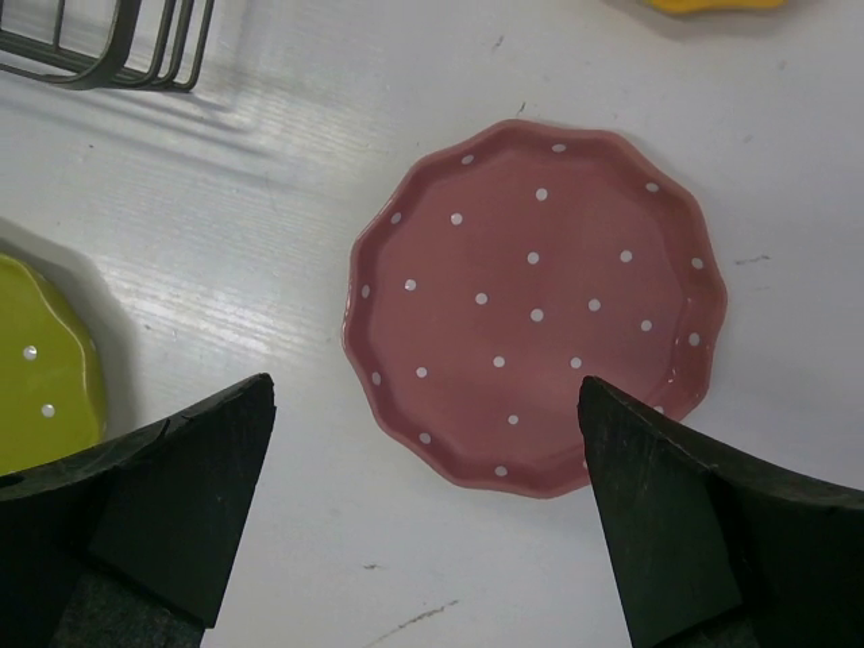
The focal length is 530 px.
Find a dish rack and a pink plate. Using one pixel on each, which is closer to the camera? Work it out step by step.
Dish rack: pixel (103, 68), depth ≈ 18.0 cm
Pink plate: pixel (532, 262), depth ≈ 28.4 cm
Depths: 18.0 < 28.4
Closer: dish rack
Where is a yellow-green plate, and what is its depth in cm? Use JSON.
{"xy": [51, 394], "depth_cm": 30.2}
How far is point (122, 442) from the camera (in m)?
0.095
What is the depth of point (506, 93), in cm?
27.8
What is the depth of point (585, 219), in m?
0.279
